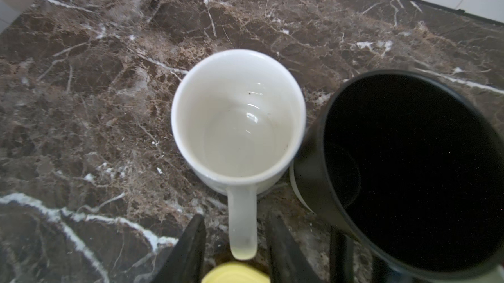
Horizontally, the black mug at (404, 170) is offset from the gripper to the right.
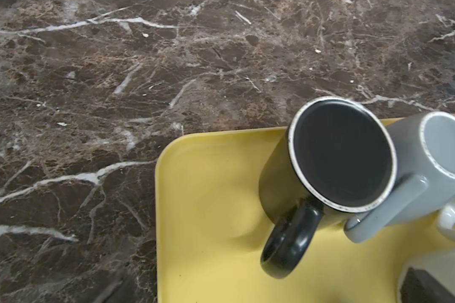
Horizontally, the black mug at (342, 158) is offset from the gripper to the right.
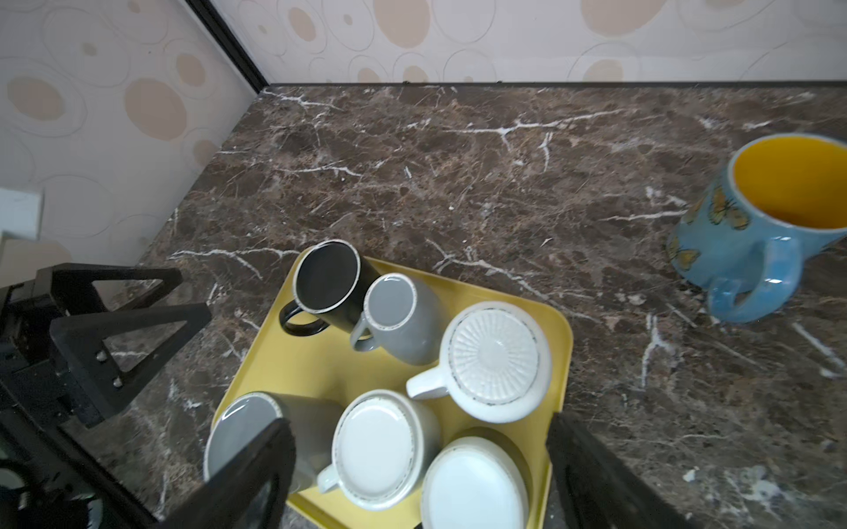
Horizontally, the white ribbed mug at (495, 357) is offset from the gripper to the right.
